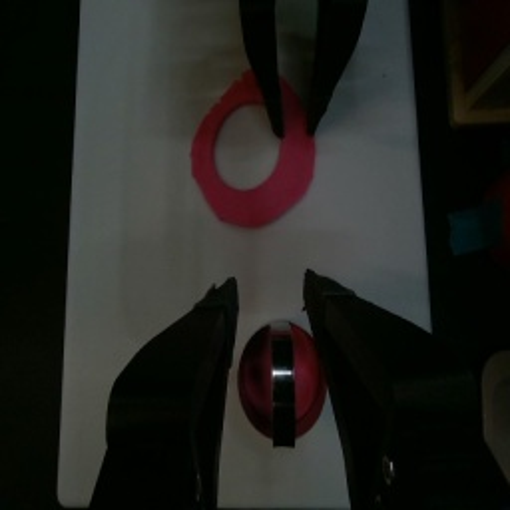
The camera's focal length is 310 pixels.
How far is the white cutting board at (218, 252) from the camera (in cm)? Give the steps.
Physical size ≈ 25.1 cm
Opposite edges: (71, 251), (425, 255)
Size in pixels = √((425 - 71)² + (255 - 251)²) = 354 px
Distance = focal length · physical size / size in pixels = 310 · 25.1 / 354 = 22.0 cm
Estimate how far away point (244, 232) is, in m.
0.22
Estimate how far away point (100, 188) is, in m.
0.23
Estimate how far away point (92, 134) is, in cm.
23.5
